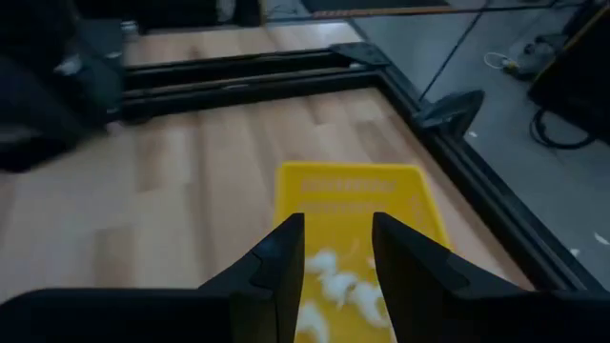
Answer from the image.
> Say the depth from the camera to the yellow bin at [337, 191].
25.0 cm.
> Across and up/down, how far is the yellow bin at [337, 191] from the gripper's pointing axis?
Right by 1.3 cm / down by 4.7 cm.
